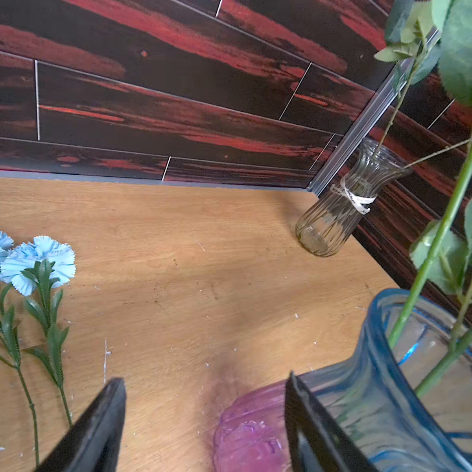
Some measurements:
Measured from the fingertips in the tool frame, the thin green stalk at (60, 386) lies 129 mm left, 137 mm down and 99 mm forward.
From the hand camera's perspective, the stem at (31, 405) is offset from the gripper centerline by 139 mm down.
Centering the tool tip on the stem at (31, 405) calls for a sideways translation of 148 mm left.
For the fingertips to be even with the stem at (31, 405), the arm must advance 83 mm.
